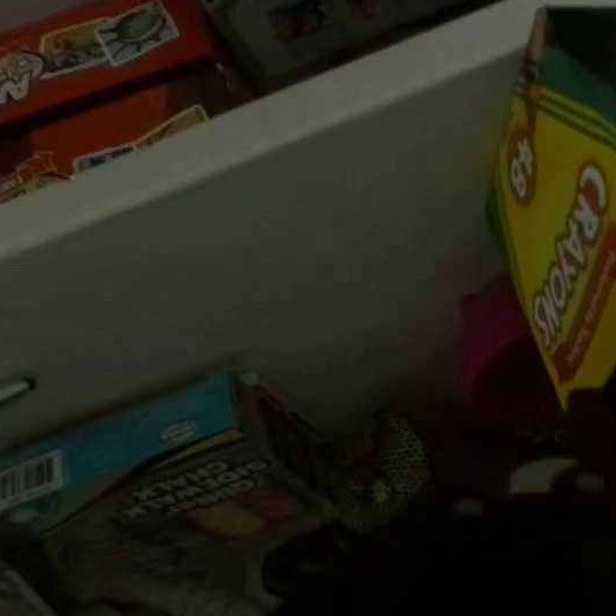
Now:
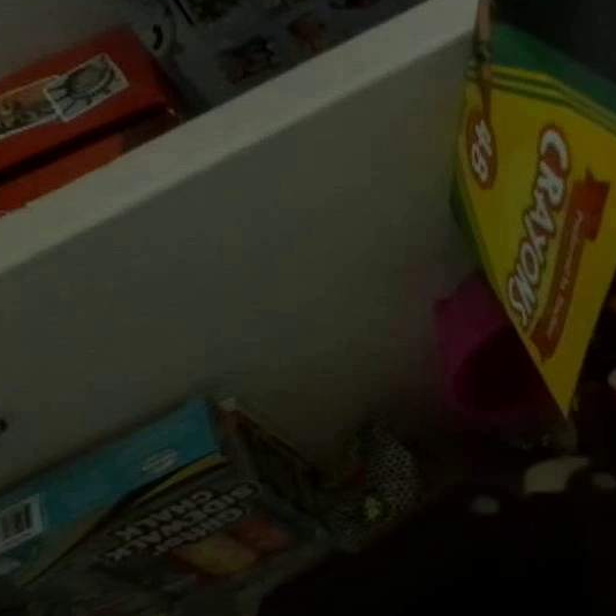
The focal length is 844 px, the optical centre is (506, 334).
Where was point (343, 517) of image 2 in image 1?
[352, 496]
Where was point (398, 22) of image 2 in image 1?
[452, 29]
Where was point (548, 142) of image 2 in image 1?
[588, 177]
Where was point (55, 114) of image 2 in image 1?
[105, 57]
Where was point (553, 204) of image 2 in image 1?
[586, 238]
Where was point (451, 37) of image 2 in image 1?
[503, 51]
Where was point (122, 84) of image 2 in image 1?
[173, 33]
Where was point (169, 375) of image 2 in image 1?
[196, 349]
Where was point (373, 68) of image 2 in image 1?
[422, 75]
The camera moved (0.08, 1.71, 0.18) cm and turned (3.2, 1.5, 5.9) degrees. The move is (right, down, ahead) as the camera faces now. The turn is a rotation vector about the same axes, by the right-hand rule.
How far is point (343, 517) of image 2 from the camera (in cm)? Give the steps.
Match in image 1: (352, 496)
Lens distortion: small
Without the rotation = (352, 496) rotated by (-3.2, -1.5, -5.9) degrees = (347, 563)
Shift in y = 563 − 517 = 46 px
Pixels from centre = 563 − 334 = 229 px
Depth = (focal length × move down − pixels from centre × move ahead) ÷ shift = (844 × 1.71 − 229 × 0.18) ÷ 46 = (1443.24 − 41.22) ÷ 46 = 1402.02 ÷ 46 = 30.5 cm
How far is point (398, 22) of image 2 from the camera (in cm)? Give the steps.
Match in image 1: (452, 29)
Lens distortion: small
Without the rotation = (452, 29) rotated by (-3.2, -1.5, -5.9) degrees = (403, 89)
Shift in y = 89 − 22 = 67 px
Pixels from centre = 89 − 334 = -245 px
Depth = (focal length × move down − pixels from centre × move ahead) ÷ shift = (844 × 1.71 − (-245) × 0.18) ÷ 67 = (1443.24 − (-44.1)) ÷ 67 = 1487.34 ÷ 67 = 22.2 cm
